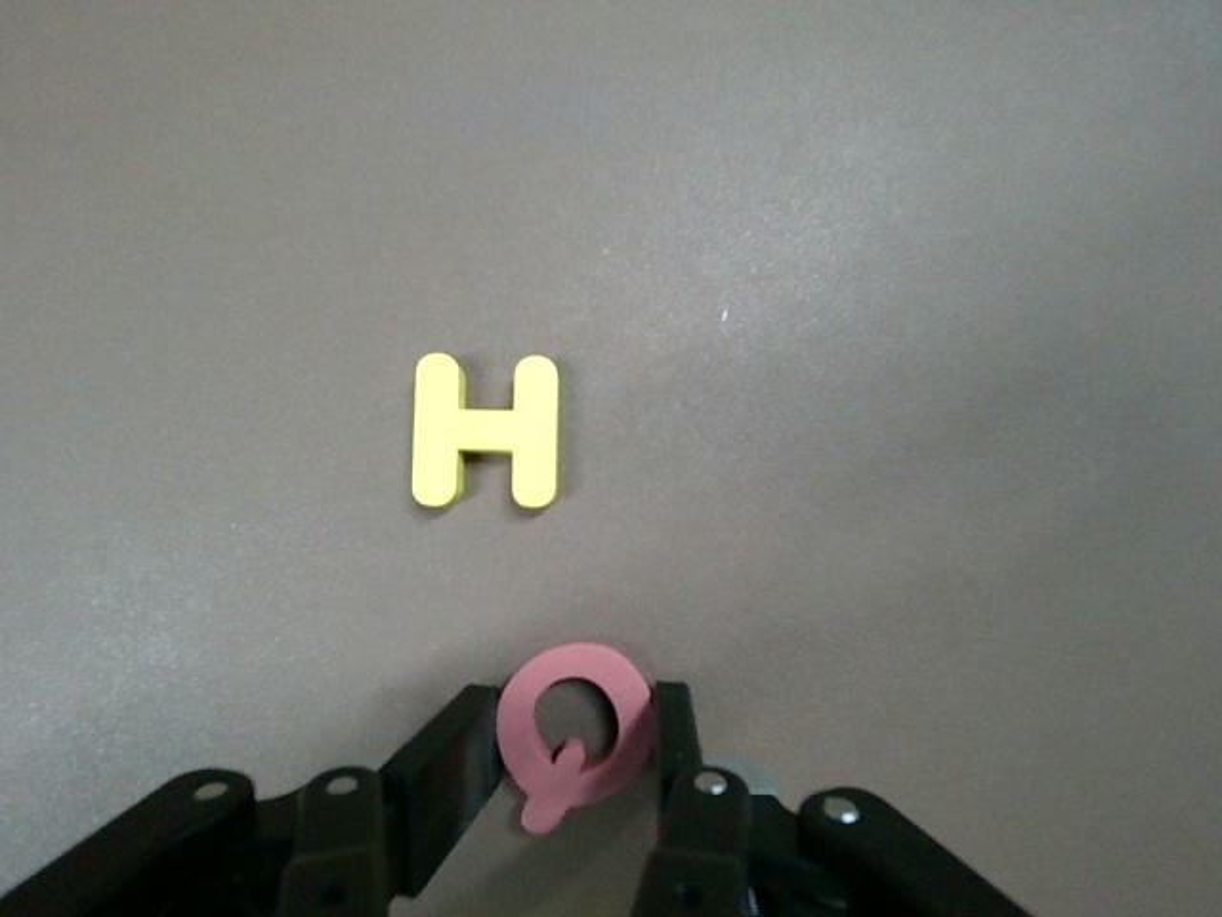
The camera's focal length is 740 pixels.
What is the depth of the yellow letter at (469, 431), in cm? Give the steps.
Physical size ≈ 2.9 cm
Edge pixels: (415, 430), (556, 433)
Size in pixels = sqrt((556 - 415)^2 + (433 - 430)^2) = 141 px
Depth = focal length * physical size / size in pixels = 740 * 2.9 / 141 = 15.2 cm
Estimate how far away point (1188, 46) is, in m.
0.181
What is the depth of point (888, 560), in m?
0.164
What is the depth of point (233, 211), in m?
0.160
